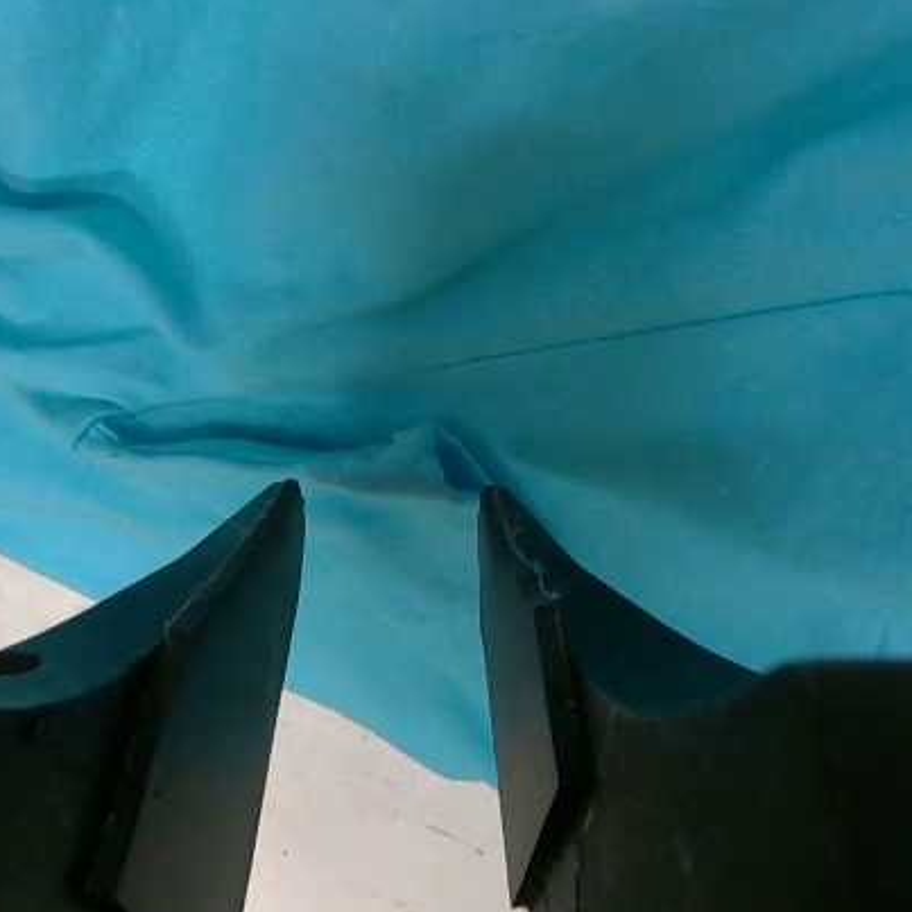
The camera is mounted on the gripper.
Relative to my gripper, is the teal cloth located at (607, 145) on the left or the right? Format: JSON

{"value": "right"}

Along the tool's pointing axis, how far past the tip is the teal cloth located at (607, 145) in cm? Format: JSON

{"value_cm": 4}

